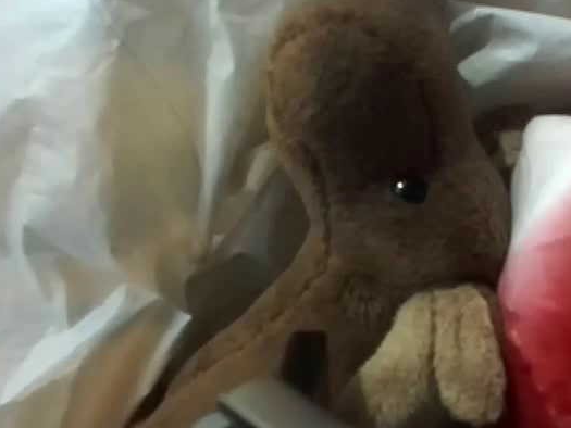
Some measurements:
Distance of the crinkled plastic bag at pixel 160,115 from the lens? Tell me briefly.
I'd say 177 mm.
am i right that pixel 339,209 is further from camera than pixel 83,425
no
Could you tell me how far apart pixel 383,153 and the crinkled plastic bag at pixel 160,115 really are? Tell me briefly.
Close to 53 mm.
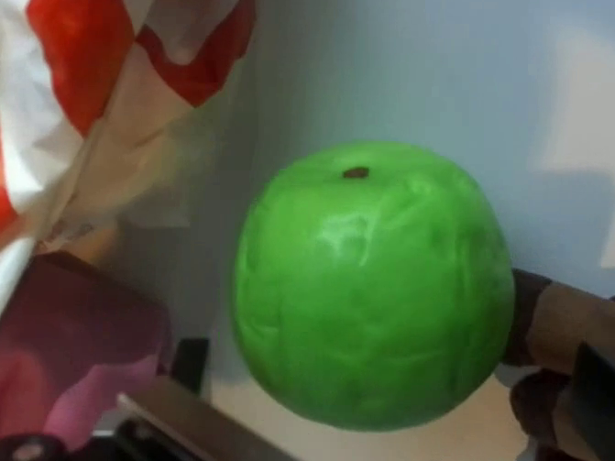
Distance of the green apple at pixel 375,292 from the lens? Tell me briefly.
I'd say 146 mm.
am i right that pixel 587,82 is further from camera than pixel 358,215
yes
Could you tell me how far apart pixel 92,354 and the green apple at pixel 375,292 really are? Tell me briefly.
Close to 125 mm.
